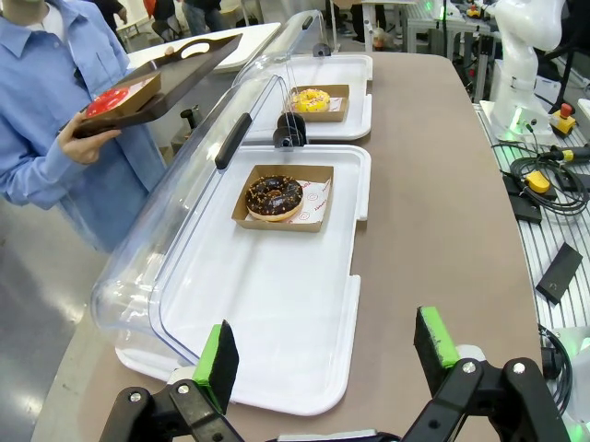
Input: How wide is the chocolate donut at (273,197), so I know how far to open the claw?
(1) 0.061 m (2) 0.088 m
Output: 2
